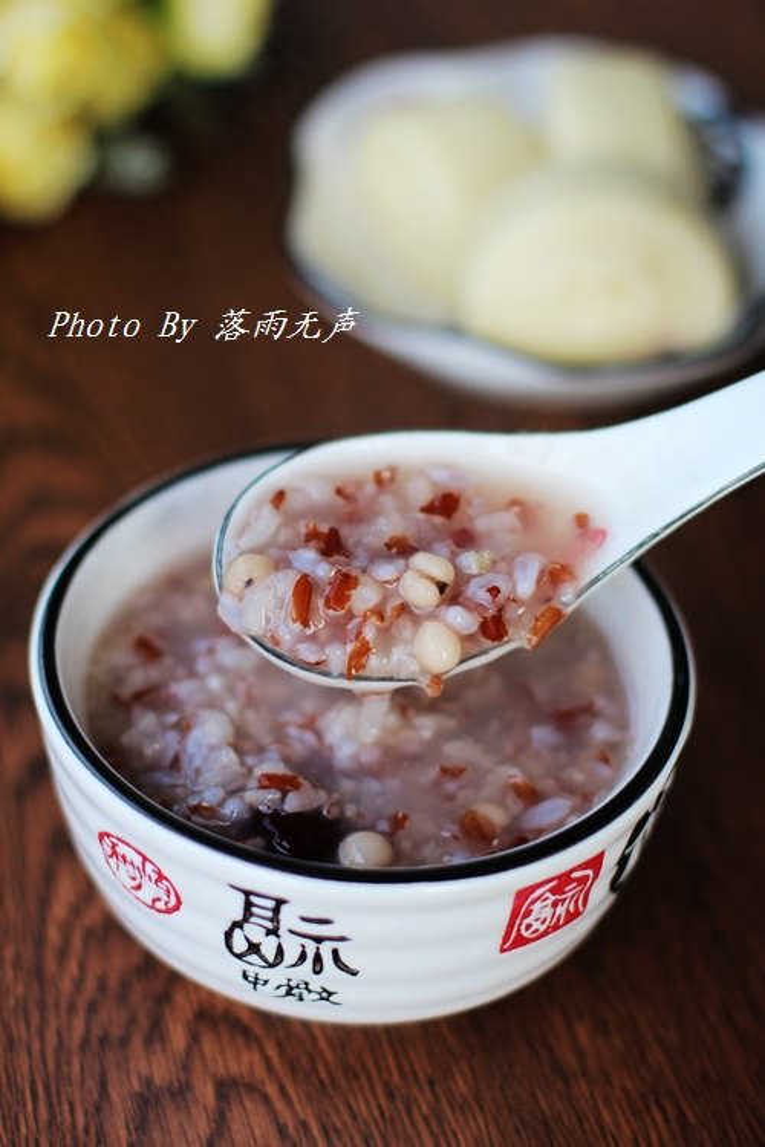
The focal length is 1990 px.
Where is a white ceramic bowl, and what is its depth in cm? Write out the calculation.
Location: (325, 903)
Opposite edges: (40, 719), (609, 903)
Span in the image = √((609 - 40)² + (903 - 719)²) = 598 px
Actual span ≈ 9.7 cm
Depth = focal length × actual span / span in the image = 1990 × 9.7 / 598 = 32.3 cm
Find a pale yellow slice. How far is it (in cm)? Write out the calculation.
Location: (595, 269)
Opposite edges: (467, 263), (736, 282)
Span in the image = √((736 - 467)² + (282 - 263)²) = 270 px
Actual span ≈ 6.9 cm
Depth = focal length × actual span / span in the image = 1990 × 6.9 / 270 = 50.9 cm
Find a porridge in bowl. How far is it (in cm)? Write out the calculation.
Location: (351, 742)
Opposite edges: (89, 710), (621, 770)
Span in the image = √((621 - 89)² + (770 - 710)²) = 535 px
Actual span ≈ 9.5 cm
Depth = focal length × actual span / span in the image = 1990 × 9.5 / 535 = 35.3 cm
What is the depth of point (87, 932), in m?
0.362
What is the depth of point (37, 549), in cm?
44.7
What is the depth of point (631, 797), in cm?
31.9
